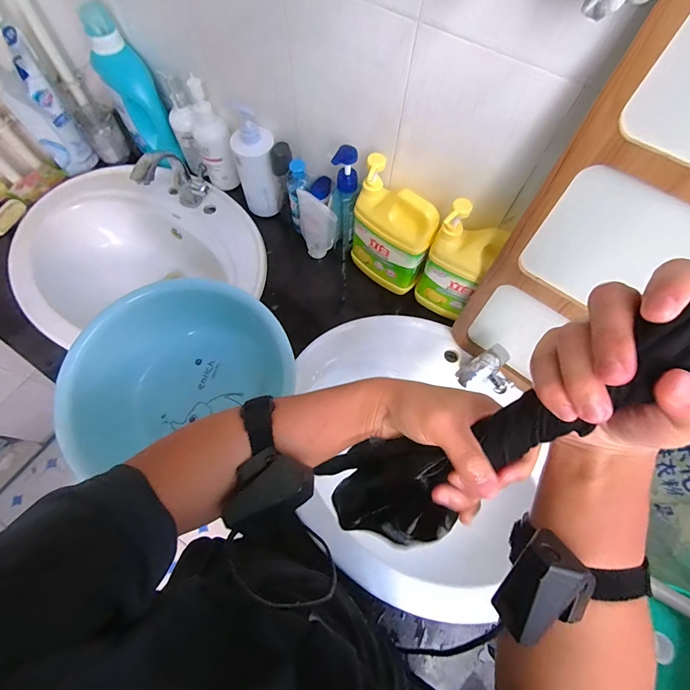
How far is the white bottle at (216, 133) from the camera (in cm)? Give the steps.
Opposite edges: (198, 78), (222, 190)
Physical span ~ 23.9 cm
Span in pixels = sqrt((222 - 198)**2 + (190 - 78)**2) = 115 px
Focal length ~ 360 px
Distance from the camera = focal length * physical span / span in pixels = 360 * 23.9 / 115 = 74.8 cm
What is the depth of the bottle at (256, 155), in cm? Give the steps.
Opposite edges: (246, 106), (263, 217)
Physical span ~ 22.6 cm
Span in pixels = sqrt((263 - 246)**2 + (217 - 106)**2) = 112 px
Distance from the camera = focal length * physical span / span in pixels = 360 * 22.6 / 112 = 72.6 cm
